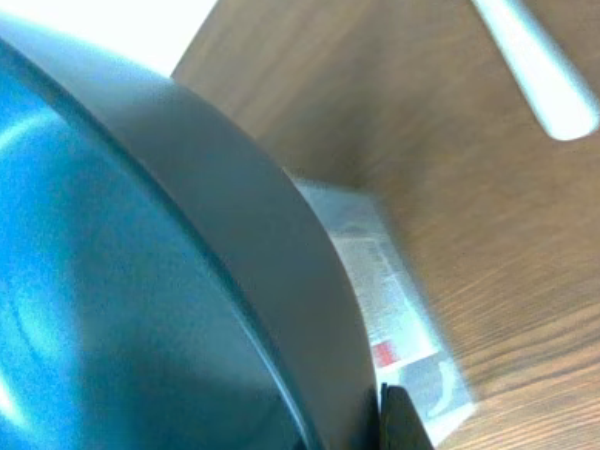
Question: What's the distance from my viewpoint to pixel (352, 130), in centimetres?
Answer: 36.5cm

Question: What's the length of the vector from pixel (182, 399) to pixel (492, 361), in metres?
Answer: 0.211m

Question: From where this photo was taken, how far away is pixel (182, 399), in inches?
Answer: 5.6in

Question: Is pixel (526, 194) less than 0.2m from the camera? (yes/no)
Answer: no

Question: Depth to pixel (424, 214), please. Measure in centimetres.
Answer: 32.2cm

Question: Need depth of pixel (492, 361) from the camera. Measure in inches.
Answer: 11.4in

